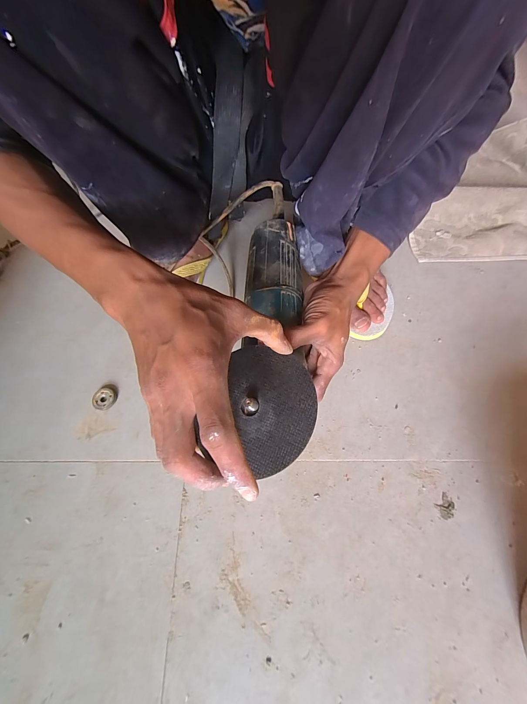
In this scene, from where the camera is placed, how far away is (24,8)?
13.4cm

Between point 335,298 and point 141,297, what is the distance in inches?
6.47

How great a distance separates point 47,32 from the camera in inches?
5.71

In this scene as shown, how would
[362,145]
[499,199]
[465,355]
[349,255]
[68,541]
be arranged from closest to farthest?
[362,145], [349,255], [68,541], [465,355], [499,199]

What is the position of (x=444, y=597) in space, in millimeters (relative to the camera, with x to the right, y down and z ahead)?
(190, 257, 294)

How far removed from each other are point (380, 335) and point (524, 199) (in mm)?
373

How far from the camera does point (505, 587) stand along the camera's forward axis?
0.967ft

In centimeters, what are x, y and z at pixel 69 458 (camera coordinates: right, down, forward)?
(-24.6, 13.5, 35.6)

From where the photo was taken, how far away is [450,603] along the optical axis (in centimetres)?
29.2

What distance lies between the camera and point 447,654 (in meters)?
0.277

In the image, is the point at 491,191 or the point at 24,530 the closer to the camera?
the point at 24,530

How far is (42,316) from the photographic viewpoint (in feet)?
1.468

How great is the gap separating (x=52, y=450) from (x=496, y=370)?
0.614 metres

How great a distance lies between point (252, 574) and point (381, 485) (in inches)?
6.96

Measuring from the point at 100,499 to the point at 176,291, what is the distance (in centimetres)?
29.7

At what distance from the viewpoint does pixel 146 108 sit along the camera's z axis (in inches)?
8.14

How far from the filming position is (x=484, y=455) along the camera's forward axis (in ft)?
1.146

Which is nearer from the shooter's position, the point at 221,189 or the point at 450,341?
the point at 221,189

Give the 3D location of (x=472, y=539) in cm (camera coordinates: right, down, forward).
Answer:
(23.2, 20.9, 31.2)

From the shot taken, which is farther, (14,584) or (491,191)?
(491,191)

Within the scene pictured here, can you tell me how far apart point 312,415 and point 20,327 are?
1.596 feet

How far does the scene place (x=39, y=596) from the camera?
301mm

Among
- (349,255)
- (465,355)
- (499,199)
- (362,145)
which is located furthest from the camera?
(499,199)
